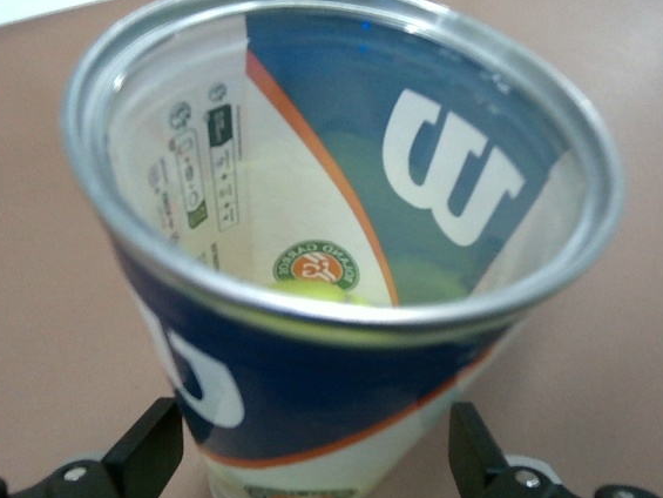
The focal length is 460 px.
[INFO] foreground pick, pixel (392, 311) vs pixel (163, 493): pixel (392, 311)
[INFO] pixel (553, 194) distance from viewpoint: 11.8 centimetres
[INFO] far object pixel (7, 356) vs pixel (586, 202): pixel (7, 356)
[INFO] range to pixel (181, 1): 11.8 centimetres
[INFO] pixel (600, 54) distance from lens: 55.0 centimetres
